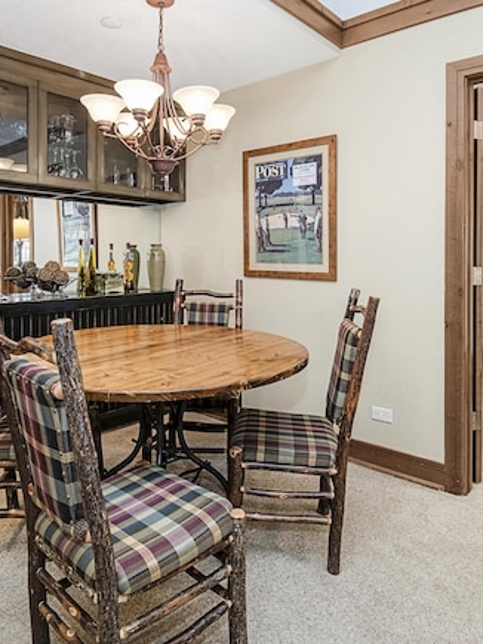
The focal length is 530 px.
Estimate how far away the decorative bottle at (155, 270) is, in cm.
427.7
